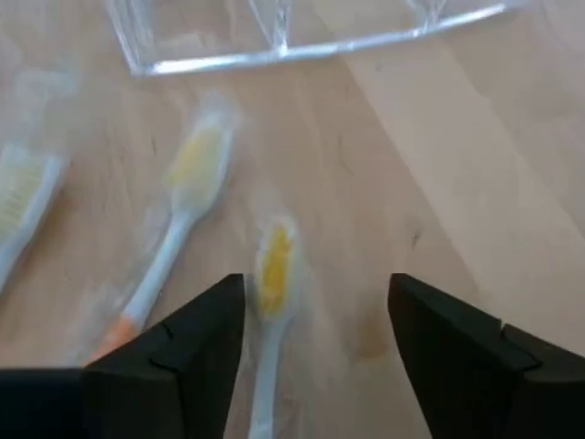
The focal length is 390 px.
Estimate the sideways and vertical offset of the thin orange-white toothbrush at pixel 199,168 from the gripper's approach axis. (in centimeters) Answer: left: 3.8, up: 2.5
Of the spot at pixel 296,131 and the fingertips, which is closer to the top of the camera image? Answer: the spot at pixel 296,131
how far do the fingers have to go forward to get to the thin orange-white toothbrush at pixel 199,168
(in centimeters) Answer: 3.6
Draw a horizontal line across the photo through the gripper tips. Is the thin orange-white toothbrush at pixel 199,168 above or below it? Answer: above
